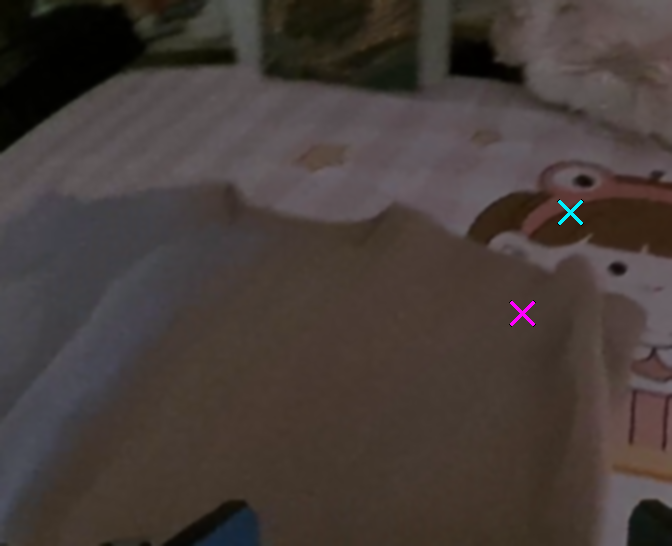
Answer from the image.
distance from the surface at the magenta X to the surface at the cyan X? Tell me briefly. Roughly 0.103 m in a straight line.
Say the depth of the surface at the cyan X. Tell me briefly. Maybe 0.337 m.
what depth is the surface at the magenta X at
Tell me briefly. Roughly 0.264 m.
